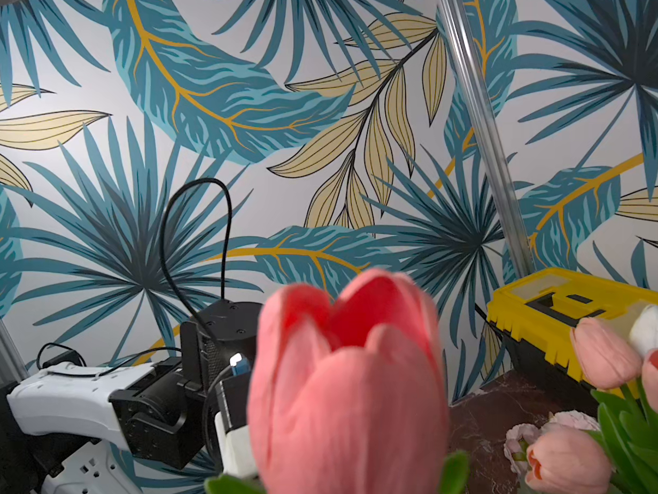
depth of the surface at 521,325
0.624 meters
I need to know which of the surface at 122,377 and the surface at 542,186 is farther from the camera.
the surface at 542,186
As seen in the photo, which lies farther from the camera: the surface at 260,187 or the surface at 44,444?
the surface at 260,187
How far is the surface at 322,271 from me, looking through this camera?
0.750 meters
